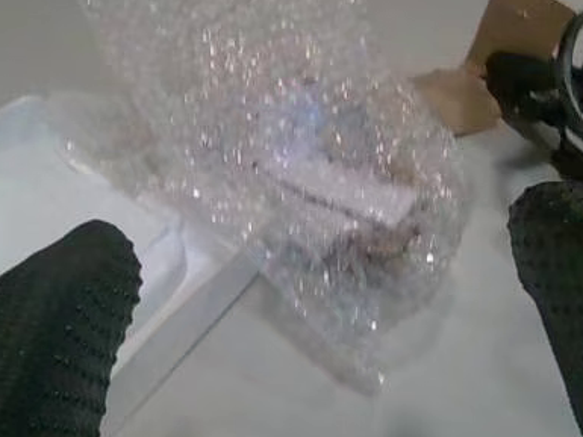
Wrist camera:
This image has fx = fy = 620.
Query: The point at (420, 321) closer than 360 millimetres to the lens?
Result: Yes.
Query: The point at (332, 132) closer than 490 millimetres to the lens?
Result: Yes.
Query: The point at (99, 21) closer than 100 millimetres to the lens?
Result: No.
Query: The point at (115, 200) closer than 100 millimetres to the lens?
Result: No.
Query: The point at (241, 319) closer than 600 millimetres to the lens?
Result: Yes.
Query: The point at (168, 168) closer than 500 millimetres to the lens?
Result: Yes.
